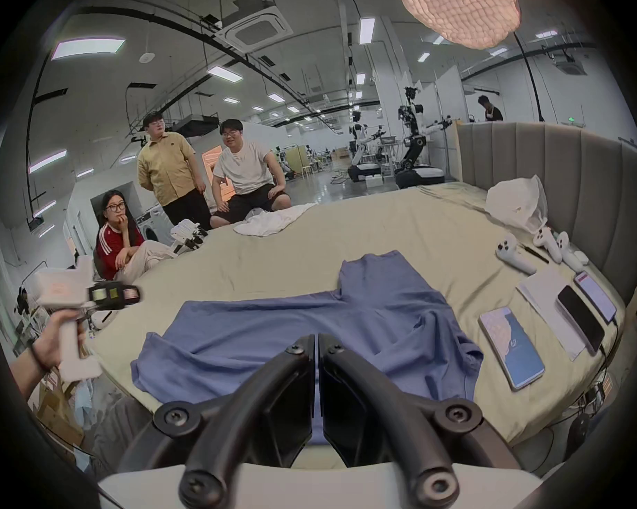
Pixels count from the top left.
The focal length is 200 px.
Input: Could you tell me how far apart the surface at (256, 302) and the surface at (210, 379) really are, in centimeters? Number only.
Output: 20.8
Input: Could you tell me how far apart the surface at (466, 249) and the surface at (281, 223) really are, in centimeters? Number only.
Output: 77.6
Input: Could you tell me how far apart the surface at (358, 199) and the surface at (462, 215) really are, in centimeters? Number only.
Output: 57.3
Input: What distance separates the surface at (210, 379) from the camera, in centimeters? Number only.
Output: 27.1
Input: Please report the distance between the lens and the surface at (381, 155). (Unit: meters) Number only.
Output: 3.949
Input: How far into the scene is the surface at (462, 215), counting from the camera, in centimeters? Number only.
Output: 58.1
